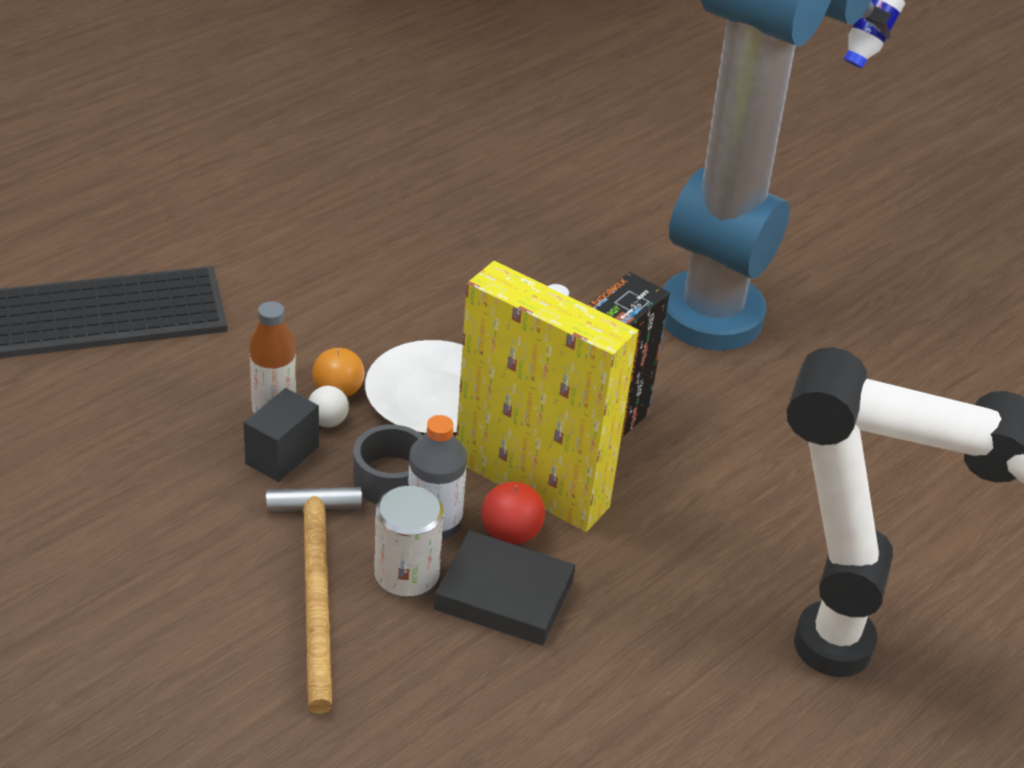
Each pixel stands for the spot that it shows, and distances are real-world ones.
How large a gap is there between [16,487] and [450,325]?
60.7 cm

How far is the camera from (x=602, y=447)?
185.7 centimetres

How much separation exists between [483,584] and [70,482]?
514mm

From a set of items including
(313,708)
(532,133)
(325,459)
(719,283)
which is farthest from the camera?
(532,133)

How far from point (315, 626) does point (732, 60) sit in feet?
2.692

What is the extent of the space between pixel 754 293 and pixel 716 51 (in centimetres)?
71.3

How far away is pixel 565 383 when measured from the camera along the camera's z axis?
1.823 meters

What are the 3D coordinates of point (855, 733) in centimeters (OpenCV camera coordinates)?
(36.6, 37.3, 174.9)

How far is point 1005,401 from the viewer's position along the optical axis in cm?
173.0

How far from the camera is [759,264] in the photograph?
2139 mm

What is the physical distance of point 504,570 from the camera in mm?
1847

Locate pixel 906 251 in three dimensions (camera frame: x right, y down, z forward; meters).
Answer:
(0.580, -0.195, 2.412)

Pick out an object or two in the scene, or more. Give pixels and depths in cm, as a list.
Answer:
- box (281, 434): 192.5 cm
- bottle (869, 35): 229.4 cm

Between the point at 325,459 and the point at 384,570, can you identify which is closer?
the point at 384,570

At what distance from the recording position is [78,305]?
7.073 feet

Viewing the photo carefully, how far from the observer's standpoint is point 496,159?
2.513 meters

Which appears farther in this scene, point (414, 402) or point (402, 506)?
point (414, 402)

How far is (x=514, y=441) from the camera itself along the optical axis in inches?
75.87
